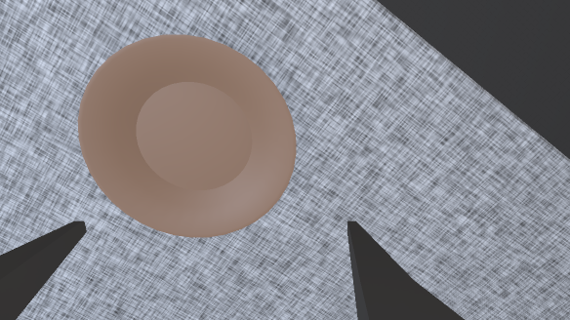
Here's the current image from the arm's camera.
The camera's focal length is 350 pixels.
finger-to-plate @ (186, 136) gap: 15.6 cm
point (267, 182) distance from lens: 27.6 cm
